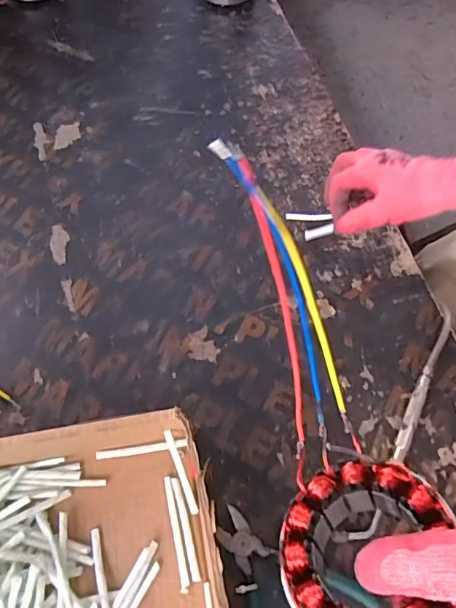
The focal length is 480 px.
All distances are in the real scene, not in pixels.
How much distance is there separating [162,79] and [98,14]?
15.8 cm

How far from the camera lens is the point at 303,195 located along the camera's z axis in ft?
1.780

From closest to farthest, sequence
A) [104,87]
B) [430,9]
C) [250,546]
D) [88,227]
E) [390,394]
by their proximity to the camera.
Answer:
[250,546] → [390,394] → [88,227] → [104,87] → [430,9]

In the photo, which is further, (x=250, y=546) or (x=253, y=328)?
(x=253, y=328)

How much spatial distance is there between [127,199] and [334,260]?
0.788 ft

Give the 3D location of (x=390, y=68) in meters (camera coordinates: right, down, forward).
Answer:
(0.457, -0.666, 1.283)

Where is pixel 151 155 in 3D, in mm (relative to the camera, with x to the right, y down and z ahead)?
(-93, -181, 561)

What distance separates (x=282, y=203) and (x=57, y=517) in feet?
1.217

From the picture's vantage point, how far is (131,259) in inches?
20.38

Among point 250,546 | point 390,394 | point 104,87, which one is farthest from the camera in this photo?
point 104,87

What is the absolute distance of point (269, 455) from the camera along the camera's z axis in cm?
45.4

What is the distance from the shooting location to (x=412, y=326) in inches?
19.37

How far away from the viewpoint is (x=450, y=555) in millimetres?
217

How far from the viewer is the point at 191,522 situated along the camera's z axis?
430 mm

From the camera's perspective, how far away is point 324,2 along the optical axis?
1334 millimetres

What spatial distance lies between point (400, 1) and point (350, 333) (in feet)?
4.387

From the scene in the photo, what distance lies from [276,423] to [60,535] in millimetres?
201

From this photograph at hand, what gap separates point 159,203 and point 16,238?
0.529 ft

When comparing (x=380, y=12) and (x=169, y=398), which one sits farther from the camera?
(x=380, y=12)

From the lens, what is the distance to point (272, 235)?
1.083ft

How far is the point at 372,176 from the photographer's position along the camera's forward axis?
0.439 meters

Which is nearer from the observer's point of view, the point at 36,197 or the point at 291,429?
the point at 291,429

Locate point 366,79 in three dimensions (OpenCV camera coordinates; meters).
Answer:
(0.385, -0.632, 1.276)
